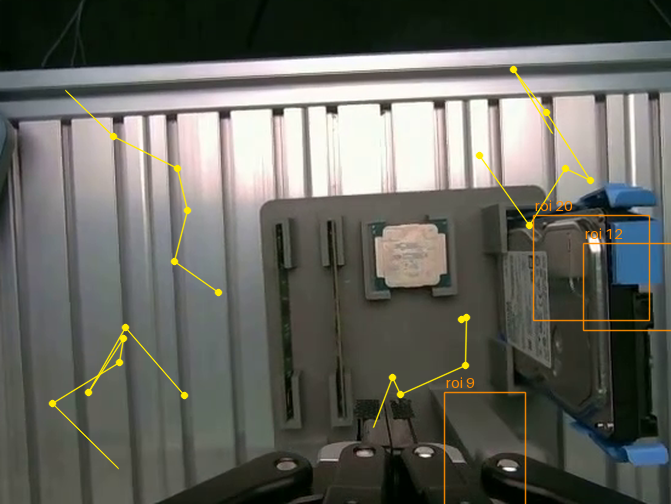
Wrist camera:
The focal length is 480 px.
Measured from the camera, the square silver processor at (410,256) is 0.331 m away.
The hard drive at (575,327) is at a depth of 0.217 m.
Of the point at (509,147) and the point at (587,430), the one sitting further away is the point at (509,147).
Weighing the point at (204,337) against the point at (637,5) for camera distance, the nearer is the point at (204,337).
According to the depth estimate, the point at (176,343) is 0.358 m from the camera.
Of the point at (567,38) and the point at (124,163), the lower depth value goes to the point at (124,163).
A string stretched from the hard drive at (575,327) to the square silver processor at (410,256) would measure 0.132 m.
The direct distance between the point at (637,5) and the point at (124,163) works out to 1.326 m.
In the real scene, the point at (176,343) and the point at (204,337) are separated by 0.022 m, point to point.
